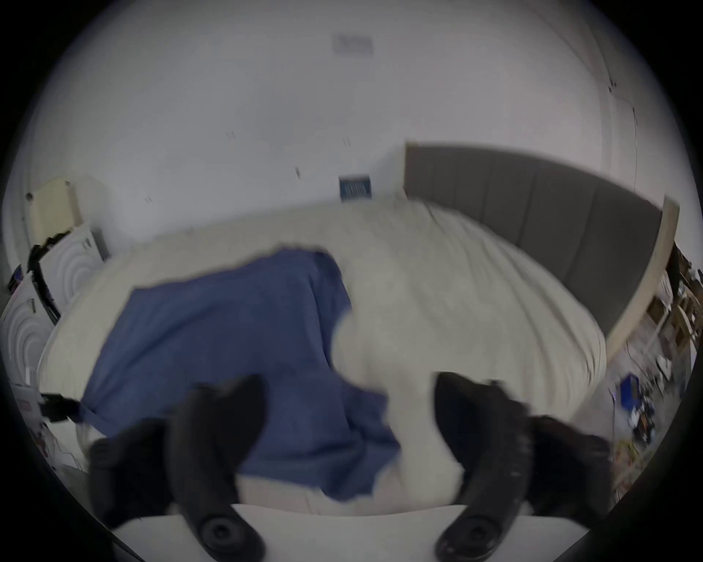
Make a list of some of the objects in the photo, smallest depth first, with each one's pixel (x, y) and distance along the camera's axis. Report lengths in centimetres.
1. blue cloth: [275, 316]; 34.9 cm
2. blue box: [355, 187]; 110.3 cm

